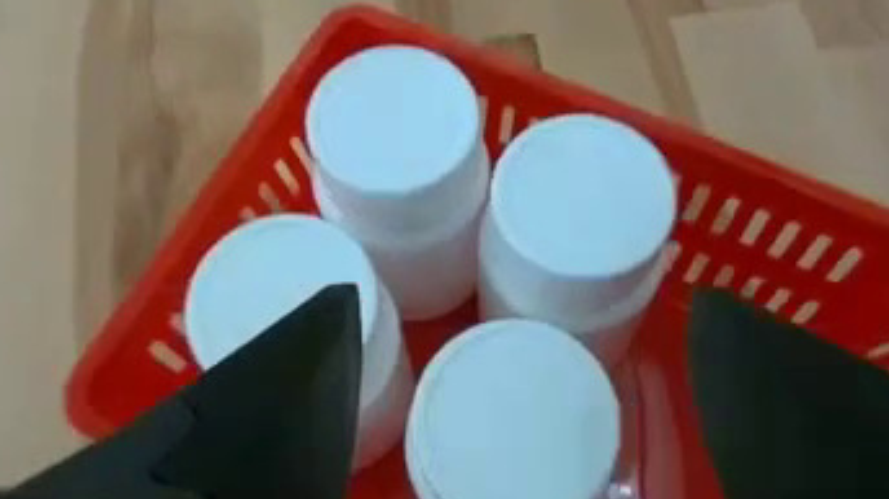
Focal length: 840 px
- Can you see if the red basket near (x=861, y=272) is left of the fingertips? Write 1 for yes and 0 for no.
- 0
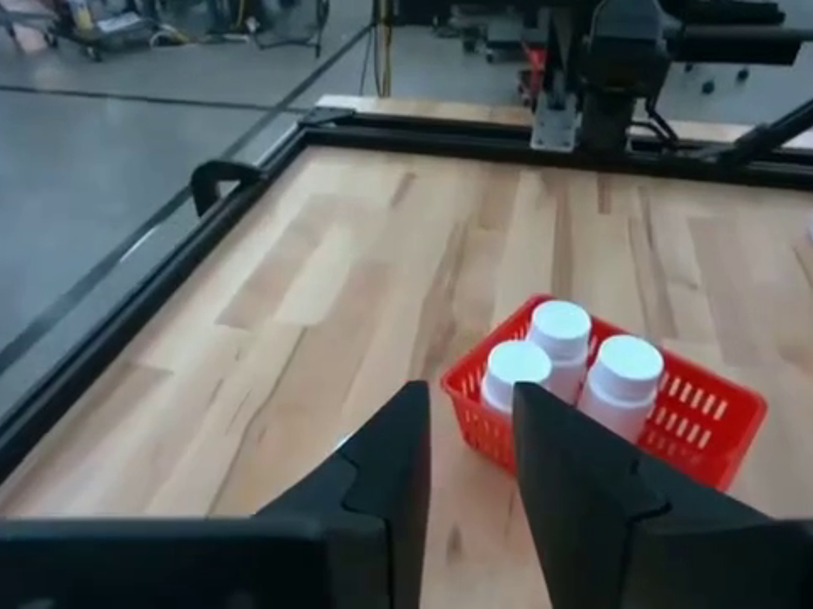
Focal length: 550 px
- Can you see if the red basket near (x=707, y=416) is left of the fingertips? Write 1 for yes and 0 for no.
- 0
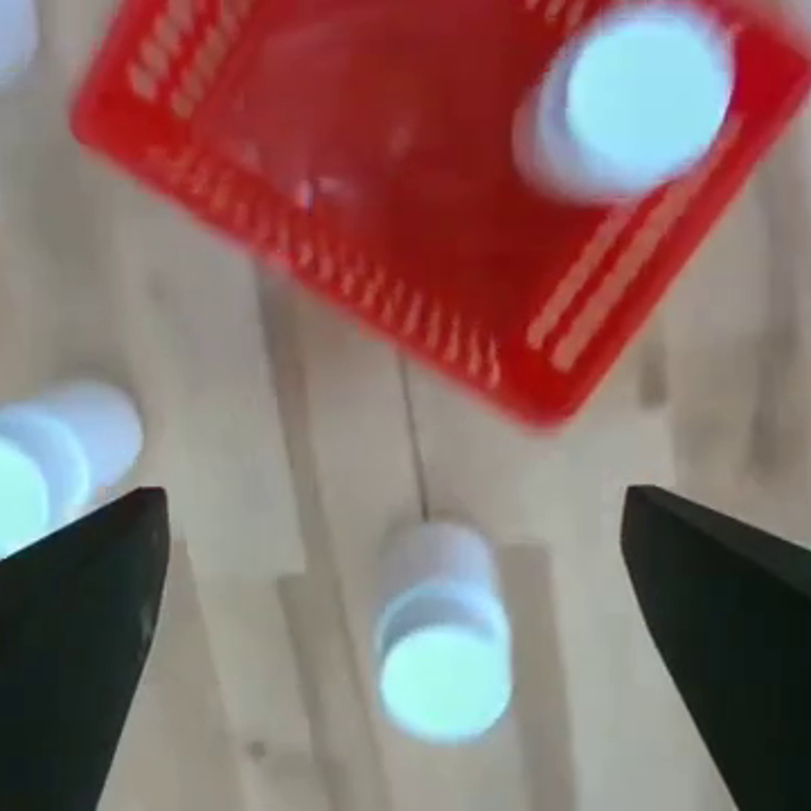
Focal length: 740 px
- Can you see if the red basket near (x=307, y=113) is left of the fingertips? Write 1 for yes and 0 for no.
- 1
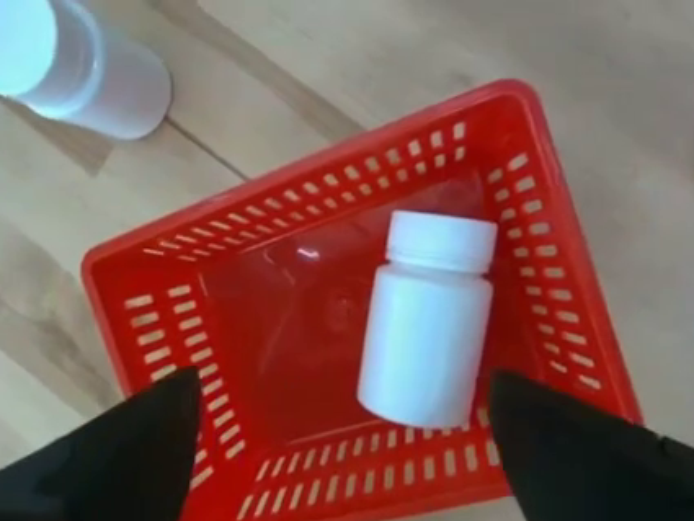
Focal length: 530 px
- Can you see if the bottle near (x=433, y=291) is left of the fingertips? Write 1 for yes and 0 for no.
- 0
